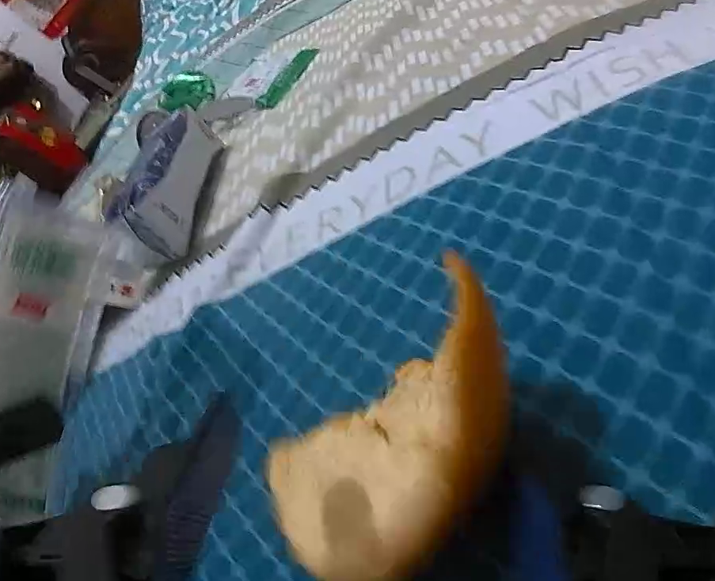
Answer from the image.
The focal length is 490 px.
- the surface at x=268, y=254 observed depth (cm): 21.1
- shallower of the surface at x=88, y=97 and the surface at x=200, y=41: surface at x=200, y=41
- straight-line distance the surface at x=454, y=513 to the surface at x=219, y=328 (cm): 14.7
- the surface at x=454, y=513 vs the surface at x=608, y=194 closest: surface at x=454, y=513
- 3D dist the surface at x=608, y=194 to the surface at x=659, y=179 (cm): 1.6
